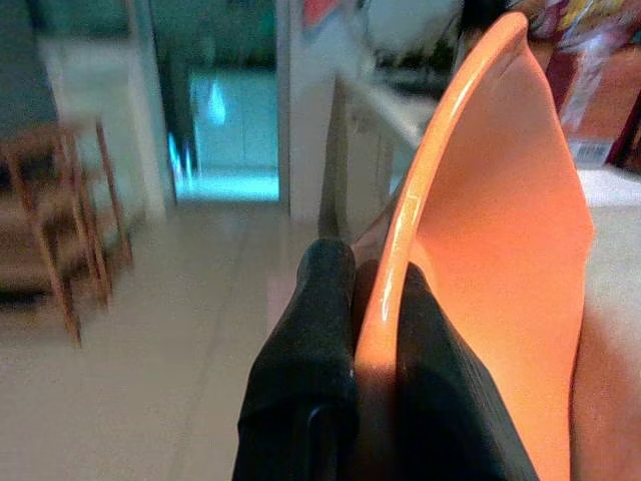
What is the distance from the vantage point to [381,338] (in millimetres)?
62

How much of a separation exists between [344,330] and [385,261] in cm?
1.3

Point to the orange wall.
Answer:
[491, 221]

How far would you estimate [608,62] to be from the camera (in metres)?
0.394

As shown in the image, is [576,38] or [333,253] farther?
[576,38]

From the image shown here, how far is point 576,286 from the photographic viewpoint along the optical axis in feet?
0.588

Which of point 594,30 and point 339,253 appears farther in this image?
point 594,30

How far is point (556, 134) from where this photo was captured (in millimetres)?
138

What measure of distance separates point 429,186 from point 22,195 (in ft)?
3.957

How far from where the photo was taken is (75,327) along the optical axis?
1188 millimetres

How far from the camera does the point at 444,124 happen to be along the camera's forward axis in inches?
2.90

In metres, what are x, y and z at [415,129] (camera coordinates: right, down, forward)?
(0.136, -0.166, 0.612)

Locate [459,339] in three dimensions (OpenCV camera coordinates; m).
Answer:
(0.022, 0.016, 0.065)

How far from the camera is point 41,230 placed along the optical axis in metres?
1.023

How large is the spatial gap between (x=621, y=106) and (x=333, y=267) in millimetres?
468

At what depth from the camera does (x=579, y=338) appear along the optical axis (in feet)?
0.591

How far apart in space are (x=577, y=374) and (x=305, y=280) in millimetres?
160

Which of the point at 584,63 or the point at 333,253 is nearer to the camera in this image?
the point at 333,253
